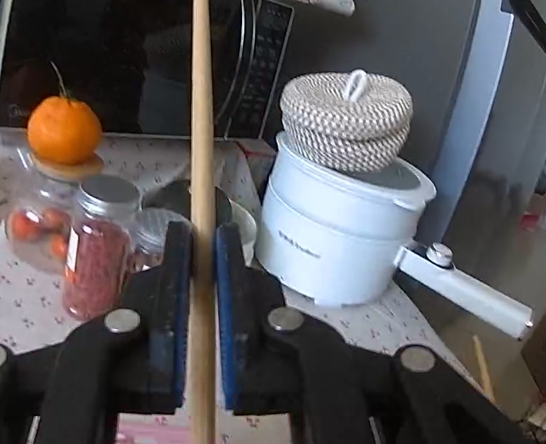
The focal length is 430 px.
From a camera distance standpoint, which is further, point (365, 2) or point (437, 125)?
point (365, 2)

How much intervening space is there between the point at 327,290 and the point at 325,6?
438mm

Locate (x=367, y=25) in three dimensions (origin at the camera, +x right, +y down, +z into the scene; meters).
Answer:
(0.191, -0.363, 0.750)

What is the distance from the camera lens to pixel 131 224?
382mm

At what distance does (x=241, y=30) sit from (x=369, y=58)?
27.8cm

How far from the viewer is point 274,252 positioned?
57.4 centimetres

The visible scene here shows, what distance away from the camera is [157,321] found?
0.08 metres

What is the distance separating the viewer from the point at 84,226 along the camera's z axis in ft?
1.18

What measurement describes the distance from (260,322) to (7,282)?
1.397 feet

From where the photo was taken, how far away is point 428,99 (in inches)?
27.14

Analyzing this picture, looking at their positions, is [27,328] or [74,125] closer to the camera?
[27,328]

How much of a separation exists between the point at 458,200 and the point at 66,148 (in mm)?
591

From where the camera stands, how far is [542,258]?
1997 millimetres

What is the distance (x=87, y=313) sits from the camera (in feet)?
1.33

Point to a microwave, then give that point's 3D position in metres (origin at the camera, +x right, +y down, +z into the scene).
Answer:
(137, 59), at (-0.182, -0.217, 0.532)

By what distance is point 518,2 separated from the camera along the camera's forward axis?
0.59 metres

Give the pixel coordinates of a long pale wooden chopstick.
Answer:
[200, 122]

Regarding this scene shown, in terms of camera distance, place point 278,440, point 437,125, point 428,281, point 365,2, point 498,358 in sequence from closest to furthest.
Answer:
point 278,440
point 428,281
point 437,125
point 365,2
point 498,358

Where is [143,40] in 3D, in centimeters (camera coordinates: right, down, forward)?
(-17.1, -24.0, 52.1)
